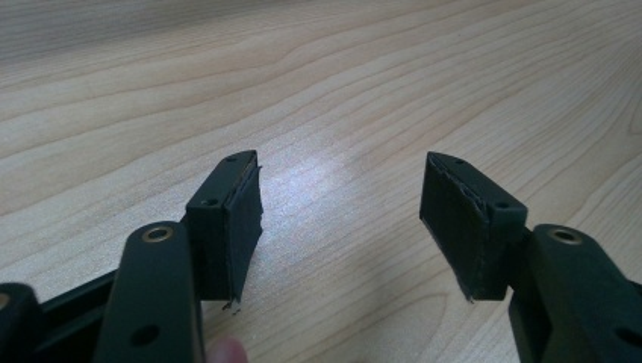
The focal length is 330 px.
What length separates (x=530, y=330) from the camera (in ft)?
0.215

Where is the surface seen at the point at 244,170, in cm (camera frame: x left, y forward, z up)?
(2.0, 8.7, 0.3)

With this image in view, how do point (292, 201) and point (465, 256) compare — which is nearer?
point (465, 256)

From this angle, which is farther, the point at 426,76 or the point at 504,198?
the point at 426,76

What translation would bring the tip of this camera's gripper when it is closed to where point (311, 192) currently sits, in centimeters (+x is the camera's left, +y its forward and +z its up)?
(1.4, 1.6, -0.2)

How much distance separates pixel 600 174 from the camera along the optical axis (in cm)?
17.7

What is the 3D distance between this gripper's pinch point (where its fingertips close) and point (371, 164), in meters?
0.033

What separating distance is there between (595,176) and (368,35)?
144 mm

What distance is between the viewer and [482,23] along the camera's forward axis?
0.698ft

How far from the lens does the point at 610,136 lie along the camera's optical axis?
19.5 centimetres

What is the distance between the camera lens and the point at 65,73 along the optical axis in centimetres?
12.2

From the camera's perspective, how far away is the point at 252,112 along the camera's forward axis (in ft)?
0.447

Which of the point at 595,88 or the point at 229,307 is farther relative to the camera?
the point at 595,88

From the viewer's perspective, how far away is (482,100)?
0.178 m

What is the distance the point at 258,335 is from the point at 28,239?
0.243 feet

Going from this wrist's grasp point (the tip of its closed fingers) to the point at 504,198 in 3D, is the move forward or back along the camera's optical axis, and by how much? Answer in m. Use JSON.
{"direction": "back", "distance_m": 0.037}

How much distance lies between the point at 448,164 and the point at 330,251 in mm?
52

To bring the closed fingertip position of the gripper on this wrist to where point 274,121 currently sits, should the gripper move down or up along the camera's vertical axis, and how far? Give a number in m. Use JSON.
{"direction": "up", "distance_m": 0.027}

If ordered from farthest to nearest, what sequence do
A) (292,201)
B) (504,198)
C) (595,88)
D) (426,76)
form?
(595,88) → (426,76) → (292,201) → (504,198)

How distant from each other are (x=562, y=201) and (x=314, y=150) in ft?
0.415

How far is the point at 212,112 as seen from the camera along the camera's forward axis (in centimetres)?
13.2

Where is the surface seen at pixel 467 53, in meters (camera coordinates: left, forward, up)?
(-0.086, 0.194, 0.076)

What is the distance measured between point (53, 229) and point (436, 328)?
0.426 ft

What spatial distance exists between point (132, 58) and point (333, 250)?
0.112m

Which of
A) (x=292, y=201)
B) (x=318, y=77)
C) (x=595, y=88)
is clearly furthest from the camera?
(x=595, y=88)

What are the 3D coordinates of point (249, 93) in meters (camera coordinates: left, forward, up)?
(0.031, 0.140, 0.038)

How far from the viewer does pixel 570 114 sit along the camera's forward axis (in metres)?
0.195
